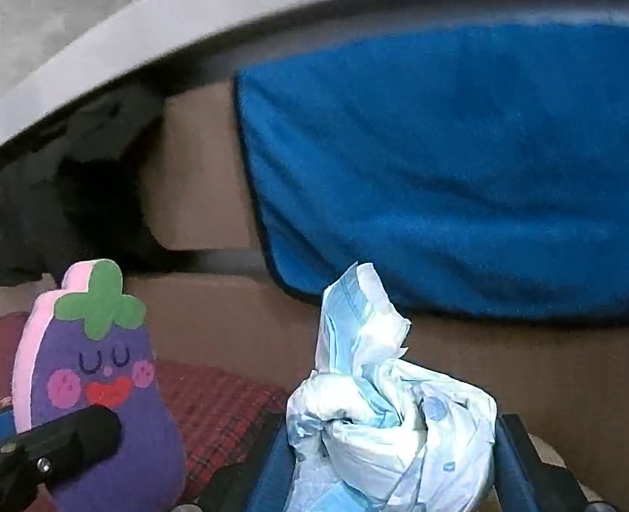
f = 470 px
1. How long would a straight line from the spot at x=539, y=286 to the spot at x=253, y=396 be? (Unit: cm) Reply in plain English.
The distance of the spot at x=539, y=286 from the spot at x=253, y=396 is about 25.0 centimeters.
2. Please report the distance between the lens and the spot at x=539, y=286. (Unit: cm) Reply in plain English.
The distance from the camera to the spot at x=539, y=286 is 23.1 centimeters.
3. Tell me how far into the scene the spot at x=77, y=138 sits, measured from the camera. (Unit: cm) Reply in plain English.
The spot at x=77, y=138 lies at roughly 32.8 centimeters from the camera.
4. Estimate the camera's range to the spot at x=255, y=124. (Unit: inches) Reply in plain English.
The spot at x=255, y=124 lies at roughly 11.6 inches from the camera.
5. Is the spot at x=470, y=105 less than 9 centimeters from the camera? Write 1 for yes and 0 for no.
0
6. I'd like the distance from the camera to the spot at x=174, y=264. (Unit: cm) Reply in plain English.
The distance from the camera to the spot at x=174, y=264 is 42.6 centimeters.
